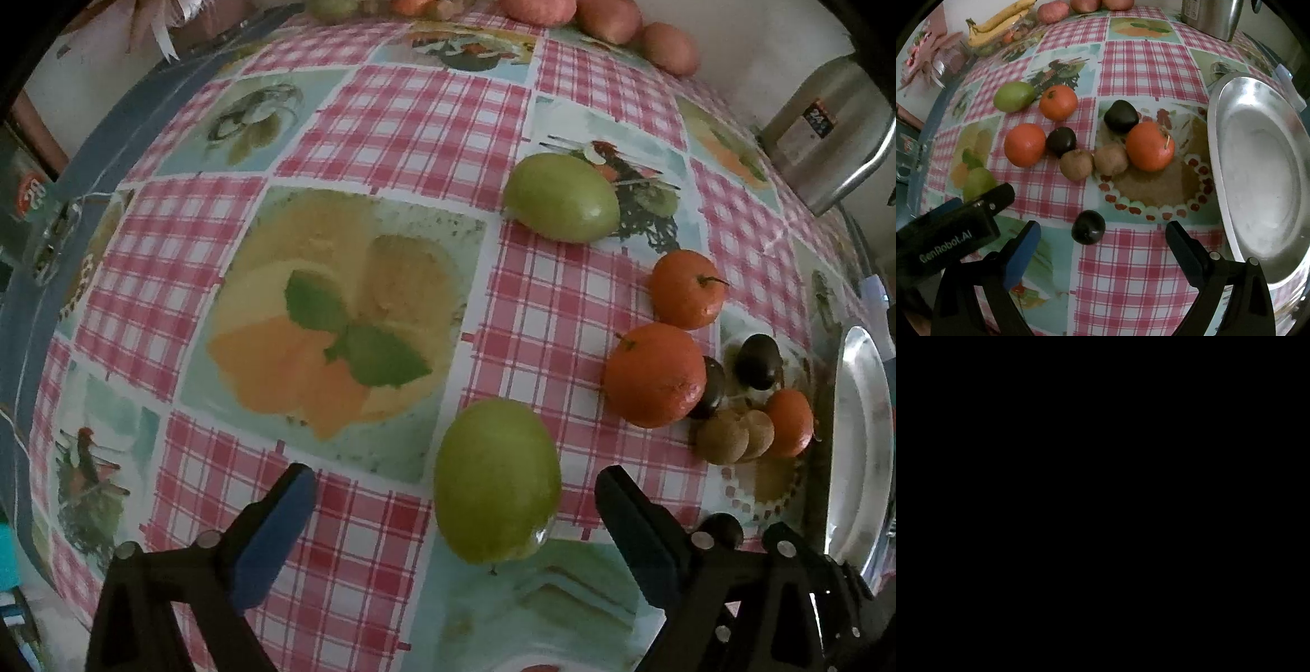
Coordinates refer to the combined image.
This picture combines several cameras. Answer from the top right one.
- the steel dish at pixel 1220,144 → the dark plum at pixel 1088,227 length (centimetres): 13.6
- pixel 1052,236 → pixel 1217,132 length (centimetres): 17.3
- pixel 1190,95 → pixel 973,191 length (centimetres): 24.4
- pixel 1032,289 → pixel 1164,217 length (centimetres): 14.0
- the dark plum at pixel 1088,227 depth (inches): 4.1
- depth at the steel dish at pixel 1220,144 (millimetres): 119
